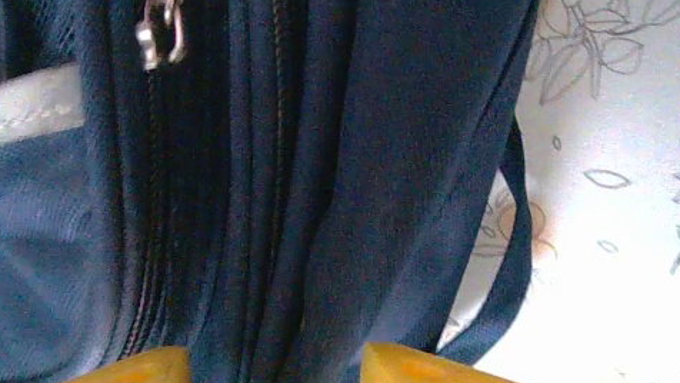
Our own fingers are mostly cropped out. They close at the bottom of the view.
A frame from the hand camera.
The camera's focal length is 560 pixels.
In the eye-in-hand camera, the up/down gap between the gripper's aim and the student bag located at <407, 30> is 1.9 inches up.
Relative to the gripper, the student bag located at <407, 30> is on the right.
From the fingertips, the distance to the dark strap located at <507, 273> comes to 3.6 inches.
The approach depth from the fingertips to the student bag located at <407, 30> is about 1.4 inches.
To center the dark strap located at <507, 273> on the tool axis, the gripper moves 2.6 inches right and 0.9 inches down.
